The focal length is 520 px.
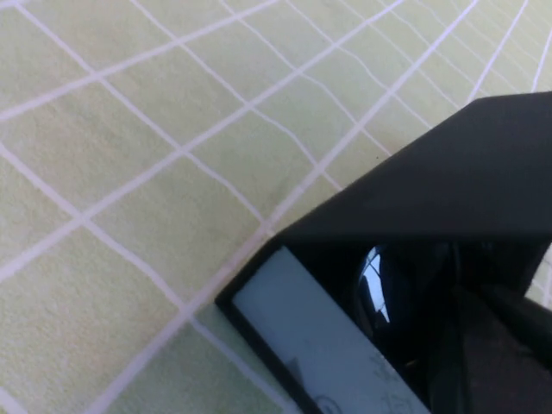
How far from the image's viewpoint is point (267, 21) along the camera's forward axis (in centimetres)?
26.4

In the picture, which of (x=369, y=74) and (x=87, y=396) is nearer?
(x=87, y=396)

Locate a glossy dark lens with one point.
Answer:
(375, 290)

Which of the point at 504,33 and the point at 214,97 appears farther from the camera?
the point at 504,33

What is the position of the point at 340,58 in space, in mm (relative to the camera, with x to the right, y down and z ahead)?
(36, -83, 278)

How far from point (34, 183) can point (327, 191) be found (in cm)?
10.9

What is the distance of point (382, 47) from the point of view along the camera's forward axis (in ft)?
1.02

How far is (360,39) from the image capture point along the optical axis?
0.30 meters

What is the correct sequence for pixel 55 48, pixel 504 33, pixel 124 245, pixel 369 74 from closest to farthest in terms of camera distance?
pixel 124 245 < pixel 55 48 < pixel 369 74 < pixel 504 33

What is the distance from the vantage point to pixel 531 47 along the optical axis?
18.93 inches

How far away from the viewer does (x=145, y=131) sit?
178mm

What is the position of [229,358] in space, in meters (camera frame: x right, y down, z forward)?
(-0.012, 0.040, 0.144)

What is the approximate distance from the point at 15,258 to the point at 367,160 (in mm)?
155

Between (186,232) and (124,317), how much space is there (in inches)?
1.38

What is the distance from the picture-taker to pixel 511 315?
87 millimetres

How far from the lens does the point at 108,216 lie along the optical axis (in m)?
0.15

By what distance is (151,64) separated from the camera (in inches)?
7.90

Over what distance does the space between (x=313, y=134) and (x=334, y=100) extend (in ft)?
0.11
